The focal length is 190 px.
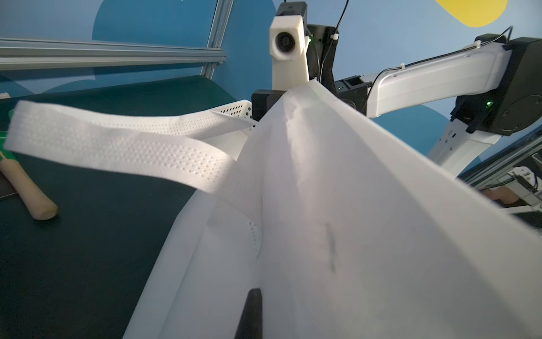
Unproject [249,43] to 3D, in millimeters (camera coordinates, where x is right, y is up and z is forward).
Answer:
(-66, 466, 687)

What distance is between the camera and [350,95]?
0.285 m

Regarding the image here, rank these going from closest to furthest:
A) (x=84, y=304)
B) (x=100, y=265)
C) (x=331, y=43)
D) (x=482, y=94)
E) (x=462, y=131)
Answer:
(x=84, y=304), (x=100, y=265), (x=331, y=43), (x=482, y=94), (x=462, y=131)

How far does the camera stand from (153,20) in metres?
0.457

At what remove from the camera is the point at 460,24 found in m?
0.508

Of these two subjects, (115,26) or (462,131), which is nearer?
(462,131)

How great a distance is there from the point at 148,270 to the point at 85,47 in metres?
0.400

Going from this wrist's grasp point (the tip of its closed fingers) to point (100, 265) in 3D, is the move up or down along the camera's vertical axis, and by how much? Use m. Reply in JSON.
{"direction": "down", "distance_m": 0.041}

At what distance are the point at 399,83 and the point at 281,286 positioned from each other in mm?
334

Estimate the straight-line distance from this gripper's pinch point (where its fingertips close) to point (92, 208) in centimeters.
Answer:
27.8

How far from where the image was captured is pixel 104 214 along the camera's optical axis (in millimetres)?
252

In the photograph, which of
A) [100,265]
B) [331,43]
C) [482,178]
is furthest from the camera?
[482,178]

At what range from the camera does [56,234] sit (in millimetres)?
217

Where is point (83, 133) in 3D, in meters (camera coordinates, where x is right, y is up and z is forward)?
(-0.074, 0.018, 0.076)

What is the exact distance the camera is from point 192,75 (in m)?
0.633

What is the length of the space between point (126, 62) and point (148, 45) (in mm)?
95

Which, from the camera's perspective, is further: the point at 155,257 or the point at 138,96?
the point at 138,96

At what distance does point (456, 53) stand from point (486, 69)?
1.69 inches

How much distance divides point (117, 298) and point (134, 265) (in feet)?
0.113

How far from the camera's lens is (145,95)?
17.38 inches

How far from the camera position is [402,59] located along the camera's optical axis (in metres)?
0.580

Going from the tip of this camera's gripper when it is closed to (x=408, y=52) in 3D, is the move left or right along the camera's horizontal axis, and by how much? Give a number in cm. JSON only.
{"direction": "right", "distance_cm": 42.3}

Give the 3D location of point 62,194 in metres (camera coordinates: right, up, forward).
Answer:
(-0.263, -0.016, 0.242)

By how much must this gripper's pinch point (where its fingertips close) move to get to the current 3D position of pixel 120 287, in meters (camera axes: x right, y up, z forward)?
(-0.168, -0.063, 0.120)

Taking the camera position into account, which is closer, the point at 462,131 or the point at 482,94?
the point at 482,94

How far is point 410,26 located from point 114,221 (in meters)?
0.821

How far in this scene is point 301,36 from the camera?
173mm
